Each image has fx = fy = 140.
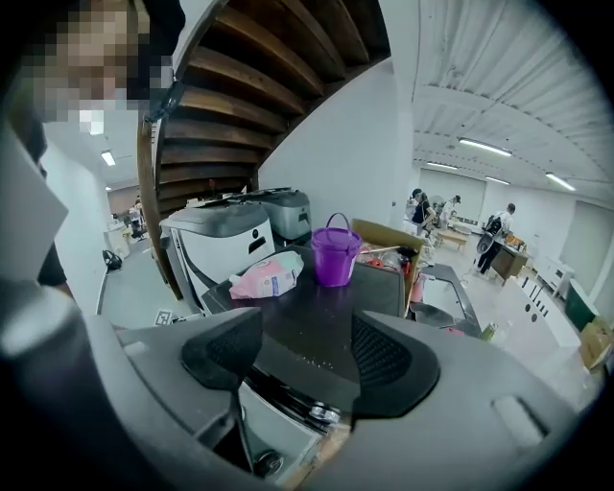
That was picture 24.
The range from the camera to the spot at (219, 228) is 0.60 meters.
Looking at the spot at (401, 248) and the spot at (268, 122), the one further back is the spot at (268, 122).
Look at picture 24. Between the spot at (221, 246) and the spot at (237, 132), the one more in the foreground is the spot at (221, 246).
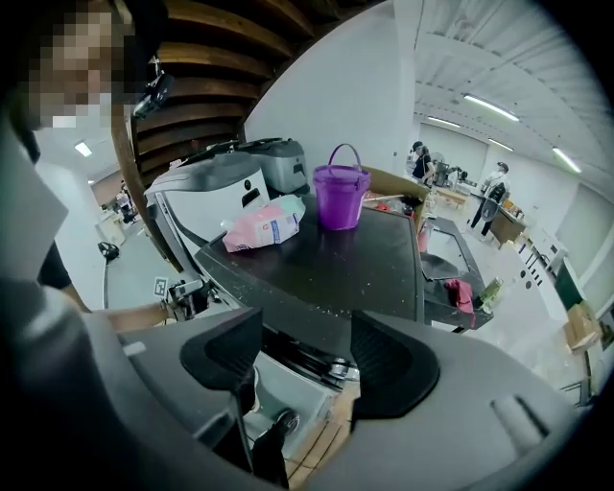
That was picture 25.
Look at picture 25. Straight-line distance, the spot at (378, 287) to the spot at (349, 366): 0.16 meters.
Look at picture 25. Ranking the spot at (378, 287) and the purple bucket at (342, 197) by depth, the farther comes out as the purple bucket at (342, 197).
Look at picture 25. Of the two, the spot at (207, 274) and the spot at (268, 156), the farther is the spot at (268, 156).
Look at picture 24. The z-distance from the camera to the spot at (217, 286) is 0.47 meters.
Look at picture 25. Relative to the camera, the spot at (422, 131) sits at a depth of 3.61 meters.
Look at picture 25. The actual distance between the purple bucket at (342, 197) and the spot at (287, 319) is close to 0.31 meters.
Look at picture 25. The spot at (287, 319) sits 0.24 meters from the camera.
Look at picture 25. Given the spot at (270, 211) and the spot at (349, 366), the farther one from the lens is the spot at (270, 211).
